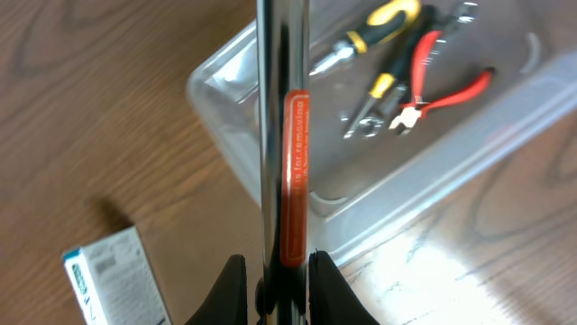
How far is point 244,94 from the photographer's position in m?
0.322

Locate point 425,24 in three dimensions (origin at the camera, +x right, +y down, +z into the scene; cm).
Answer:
(13.5, -13.7, 28.8)

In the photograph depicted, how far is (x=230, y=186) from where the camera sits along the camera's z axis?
1.075 ft

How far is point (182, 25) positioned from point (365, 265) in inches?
13.11

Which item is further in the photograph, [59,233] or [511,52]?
[59,233]

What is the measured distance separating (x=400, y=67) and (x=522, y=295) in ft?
0.877

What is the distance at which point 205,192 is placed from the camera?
13.02 inches

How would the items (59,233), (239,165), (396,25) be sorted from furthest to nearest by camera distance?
(59,233), (239,165), (396,25)

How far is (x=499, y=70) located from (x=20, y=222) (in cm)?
57.2

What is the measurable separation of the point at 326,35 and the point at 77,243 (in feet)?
1.241

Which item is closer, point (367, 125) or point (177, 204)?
point (367, 125)

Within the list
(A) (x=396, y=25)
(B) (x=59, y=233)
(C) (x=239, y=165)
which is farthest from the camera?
(B) (x=59, y=233)

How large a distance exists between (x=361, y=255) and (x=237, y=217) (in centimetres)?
14.2

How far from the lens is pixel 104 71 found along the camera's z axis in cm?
33.7

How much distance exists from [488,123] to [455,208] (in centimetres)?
9.3

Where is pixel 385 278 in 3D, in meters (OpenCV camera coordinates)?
(0.103, 0.125, 0.314)

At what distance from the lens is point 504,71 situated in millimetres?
294

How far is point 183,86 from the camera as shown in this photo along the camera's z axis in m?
0.328

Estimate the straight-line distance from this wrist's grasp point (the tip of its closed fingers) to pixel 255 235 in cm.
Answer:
24.0

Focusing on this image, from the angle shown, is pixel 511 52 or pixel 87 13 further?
pixel 87 13

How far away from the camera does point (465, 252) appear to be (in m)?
0.305

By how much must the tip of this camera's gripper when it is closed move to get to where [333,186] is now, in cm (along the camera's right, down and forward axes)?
(4.7, -0.8, 22.1)

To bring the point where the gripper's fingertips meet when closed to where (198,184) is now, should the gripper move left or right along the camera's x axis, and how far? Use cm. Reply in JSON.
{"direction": "left", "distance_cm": 10.2}

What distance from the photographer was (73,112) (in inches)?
13.49

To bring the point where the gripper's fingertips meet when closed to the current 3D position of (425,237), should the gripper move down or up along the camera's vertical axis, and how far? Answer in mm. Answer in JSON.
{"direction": "down", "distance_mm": 46}

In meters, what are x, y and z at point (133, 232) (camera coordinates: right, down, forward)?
(-0.180, 0.080, 0.334)

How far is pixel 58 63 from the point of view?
13.46 inches
